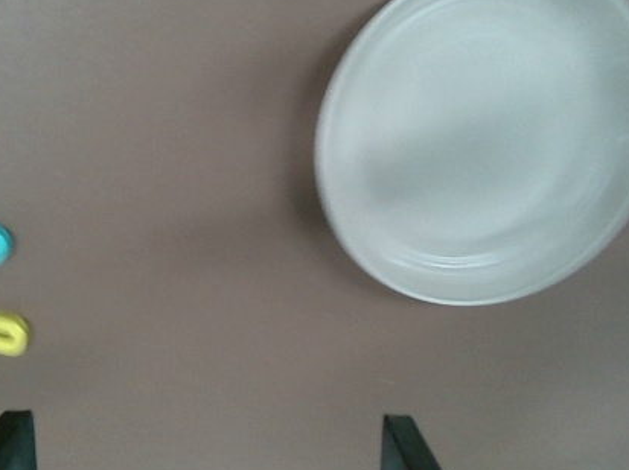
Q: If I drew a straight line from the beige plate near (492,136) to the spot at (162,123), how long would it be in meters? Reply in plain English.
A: Just about 0.192 m.
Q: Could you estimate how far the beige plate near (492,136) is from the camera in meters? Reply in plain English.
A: That's 0.355 m.
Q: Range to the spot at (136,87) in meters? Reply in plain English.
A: Looks like 0.314 m.
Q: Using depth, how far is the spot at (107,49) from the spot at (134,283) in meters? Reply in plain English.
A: Around 0.140 m, point to point.
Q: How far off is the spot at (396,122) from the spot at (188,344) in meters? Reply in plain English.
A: That's roughly 0.189 m.
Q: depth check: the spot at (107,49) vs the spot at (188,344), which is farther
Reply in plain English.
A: The spot at (188,344) is farther.
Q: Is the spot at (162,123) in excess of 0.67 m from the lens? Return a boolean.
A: false
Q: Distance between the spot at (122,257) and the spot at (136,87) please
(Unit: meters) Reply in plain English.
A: Roughly 0.103 m in a straight line.
